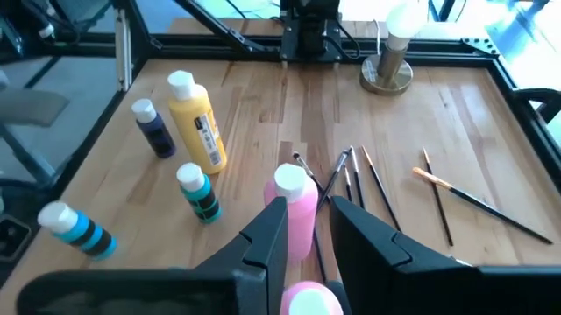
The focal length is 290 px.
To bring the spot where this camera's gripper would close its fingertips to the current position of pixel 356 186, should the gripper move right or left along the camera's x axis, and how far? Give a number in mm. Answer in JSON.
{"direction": "right", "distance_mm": 91}

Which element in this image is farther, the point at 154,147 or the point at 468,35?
the point at 468,35

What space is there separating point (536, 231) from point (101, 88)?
2.641 ft

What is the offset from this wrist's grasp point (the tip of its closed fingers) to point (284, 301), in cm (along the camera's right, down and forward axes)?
(-1.2, 8.3, 9.0)

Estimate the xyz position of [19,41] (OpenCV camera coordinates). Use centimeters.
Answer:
(-58.2, -25.3, 61.5)

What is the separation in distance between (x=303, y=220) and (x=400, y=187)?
216 mm

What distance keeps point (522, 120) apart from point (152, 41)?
0.73m

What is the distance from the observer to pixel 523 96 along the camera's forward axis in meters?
0.49

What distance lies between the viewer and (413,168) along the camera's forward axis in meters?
0.43

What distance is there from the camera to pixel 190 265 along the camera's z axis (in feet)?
1.16

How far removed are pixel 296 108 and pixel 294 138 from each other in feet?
0.23

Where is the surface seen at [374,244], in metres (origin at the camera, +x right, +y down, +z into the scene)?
(0.021, 0.021, 0.067)

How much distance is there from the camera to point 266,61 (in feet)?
2.00

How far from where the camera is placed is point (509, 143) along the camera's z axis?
45.7cm

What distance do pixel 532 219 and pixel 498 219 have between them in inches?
1.77

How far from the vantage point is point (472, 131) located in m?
0.47

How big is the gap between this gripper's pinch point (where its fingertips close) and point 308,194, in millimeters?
144

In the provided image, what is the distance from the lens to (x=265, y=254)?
63 millimetres

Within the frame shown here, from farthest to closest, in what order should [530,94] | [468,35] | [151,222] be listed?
[468,35]
[530,94]
[151,222]

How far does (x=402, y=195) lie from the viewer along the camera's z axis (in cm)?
40.6

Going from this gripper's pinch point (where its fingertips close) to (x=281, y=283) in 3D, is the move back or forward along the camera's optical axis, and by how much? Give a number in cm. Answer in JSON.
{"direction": "back", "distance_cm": 2.4}

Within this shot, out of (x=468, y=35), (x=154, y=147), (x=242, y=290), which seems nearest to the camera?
(x=242, y=290)

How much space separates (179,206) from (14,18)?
1.867ft

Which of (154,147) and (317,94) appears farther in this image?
(317,94)

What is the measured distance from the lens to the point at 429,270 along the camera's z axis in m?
0.05

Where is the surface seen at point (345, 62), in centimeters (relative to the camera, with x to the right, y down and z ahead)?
(12.4, -19.9, 59.3)
